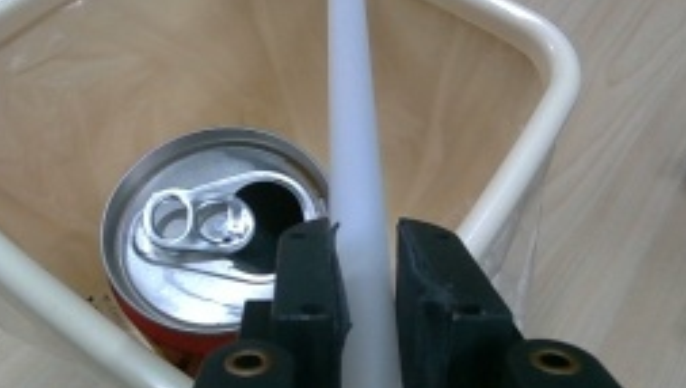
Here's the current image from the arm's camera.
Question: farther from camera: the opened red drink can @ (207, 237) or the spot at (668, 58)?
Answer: The spot at (668, 58) sits farther back.

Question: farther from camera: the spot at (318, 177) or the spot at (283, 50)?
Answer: The spot at (283, 50) sits farther back.

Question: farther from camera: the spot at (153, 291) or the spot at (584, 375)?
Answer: The spot at (153, 291) sits farther back.

